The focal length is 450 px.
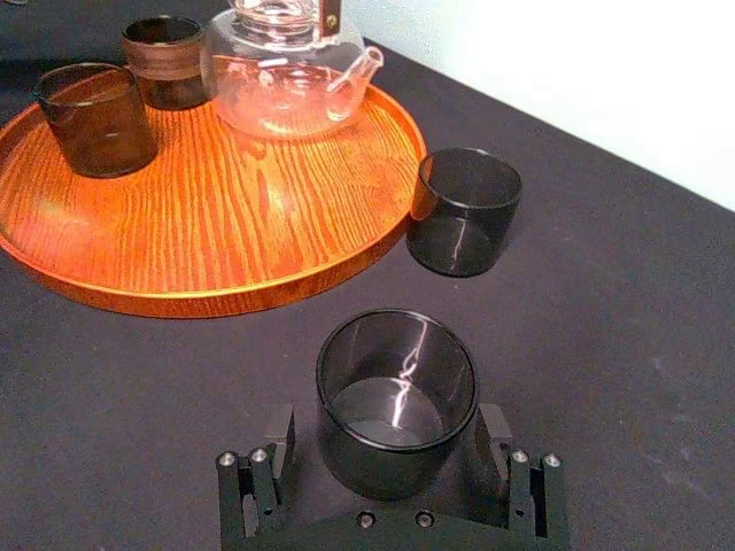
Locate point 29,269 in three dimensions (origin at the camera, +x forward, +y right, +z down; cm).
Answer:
(25.7, -19.6, -0.8)

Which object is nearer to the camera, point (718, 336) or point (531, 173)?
point (718, 336)

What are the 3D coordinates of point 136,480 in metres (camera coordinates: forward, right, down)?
(0.199, -0.104, 0.088)

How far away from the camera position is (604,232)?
33.8 cm

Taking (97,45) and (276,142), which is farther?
(97,45)

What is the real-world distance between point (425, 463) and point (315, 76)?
0.294 metres

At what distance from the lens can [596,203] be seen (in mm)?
362

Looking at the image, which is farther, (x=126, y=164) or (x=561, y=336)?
(x=126, y=164)

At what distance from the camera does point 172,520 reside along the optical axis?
0.189 m

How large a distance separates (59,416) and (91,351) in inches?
1.45

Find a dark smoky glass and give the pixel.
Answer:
[396, 359]

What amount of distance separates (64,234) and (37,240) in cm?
1.5

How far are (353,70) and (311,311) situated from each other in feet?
0.633

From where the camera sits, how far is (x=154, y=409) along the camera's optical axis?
22.2cm

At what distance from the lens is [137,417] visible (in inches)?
8.60

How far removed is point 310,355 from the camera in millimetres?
249

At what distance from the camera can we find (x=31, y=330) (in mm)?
248

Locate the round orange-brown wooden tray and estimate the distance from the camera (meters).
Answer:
(231, 219), 0.316 meters

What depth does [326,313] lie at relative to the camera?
269mm
